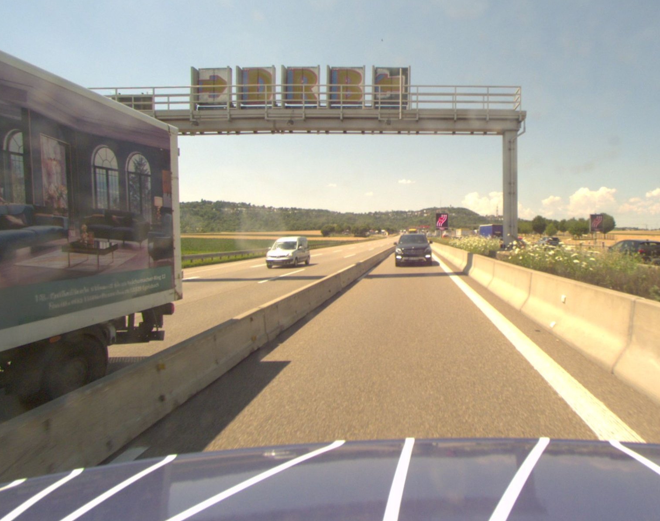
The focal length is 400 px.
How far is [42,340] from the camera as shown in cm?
386

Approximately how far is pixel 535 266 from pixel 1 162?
931cm

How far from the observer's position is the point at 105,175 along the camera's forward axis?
14.8 feet

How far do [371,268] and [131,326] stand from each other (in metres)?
15.8

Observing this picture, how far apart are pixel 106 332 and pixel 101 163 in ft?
5.50

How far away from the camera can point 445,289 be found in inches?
466

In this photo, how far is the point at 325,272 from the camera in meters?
19.7

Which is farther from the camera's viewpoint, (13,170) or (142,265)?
(142,265)

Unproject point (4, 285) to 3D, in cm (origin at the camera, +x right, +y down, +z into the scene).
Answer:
(-232, 17, 355)

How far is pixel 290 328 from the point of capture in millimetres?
7393

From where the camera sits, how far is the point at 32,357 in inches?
149

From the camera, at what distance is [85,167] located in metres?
4.29

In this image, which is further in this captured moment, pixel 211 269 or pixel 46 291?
pixel 211 269

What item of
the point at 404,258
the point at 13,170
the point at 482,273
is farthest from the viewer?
the point at 404,258

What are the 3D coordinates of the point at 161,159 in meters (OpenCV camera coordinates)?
(-1.95, -1.25, 5.35)

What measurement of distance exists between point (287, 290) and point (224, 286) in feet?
10.5

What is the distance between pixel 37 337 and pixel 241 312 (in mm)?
6267

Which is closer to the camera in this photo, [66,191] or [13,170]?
[13,170]

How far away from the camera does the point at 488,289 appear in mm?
10543

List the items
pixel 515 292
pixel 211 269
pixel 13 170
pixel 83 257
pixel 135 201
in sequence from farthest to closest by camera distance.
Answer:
pixel 211 269, pixel 515 292, pixel 135 201, pixel 83 257, pixel 13 170

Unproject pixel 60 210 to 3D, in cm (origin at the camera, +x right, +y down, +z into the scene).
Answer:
(-224, -45, 400)

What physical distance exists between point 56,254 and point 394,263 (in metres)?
21.1

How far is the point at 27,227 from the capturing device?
12.2 feet
